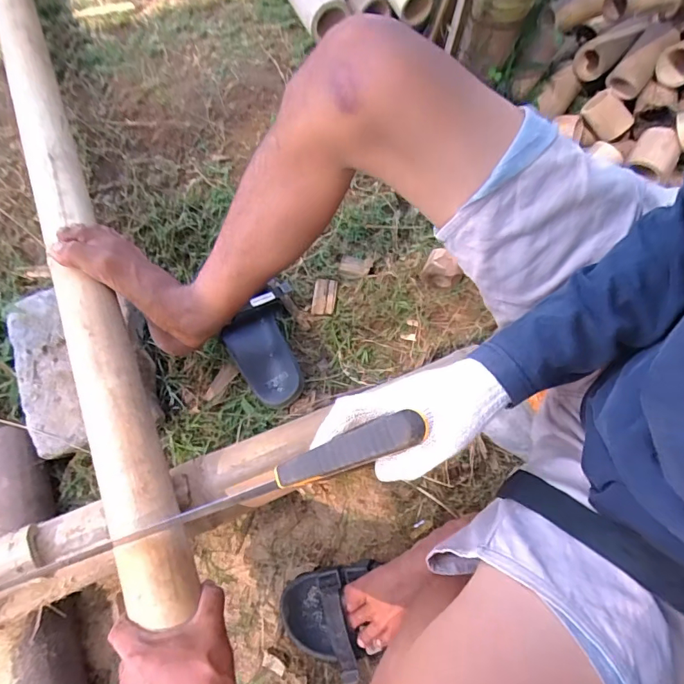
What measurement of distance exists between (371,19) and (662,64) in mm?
732

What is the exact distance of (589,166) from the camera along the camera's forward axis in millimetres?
423

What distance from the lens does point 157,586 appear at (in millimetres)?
455

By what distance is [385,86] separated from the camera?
0.356 m

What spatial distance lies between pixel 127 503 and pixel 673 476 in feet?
1.554

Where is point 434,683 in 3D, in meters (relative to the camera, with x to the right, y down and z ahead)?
(0.052, 0.190, 0.260)

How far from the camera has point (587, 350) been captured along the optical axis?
0.370m

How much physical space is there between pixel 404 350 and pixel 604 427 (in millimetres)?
461

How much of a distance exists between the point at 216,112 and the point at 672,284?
0.811 metres

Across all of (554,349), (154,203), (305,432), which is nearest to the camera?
(554,349)

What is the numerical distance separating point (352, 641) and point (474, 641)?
1.230 ft

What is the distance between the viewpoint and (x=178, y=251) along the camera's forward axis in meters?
0.832

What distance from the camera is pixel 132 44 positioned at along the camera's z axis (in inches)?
36.87

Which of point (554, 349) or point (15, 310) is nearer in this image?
point (554, 349)

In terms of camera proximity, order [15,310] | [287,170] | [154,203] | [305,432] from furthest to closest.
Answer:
[154,203], [15,310], [305,432], [287,170]

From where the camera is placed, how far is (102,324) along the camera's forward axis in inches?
22.56

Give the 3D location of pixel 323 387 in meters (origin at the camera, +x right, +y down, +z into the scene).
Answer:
(-0.030, 0.075, 0.775)

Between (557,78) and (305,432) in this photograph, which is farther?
(557,78)

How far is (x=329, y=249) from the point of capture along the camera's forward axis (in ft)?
2.792

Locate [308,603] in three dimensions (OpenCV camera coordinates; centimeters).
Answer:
(-4.5, 35.7, 63.7)

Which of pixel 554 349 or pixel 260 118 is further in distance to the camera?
pixel 260 118

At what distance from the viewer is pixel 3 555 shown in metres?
0.510

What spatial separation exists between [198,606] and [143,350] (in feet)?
1.398
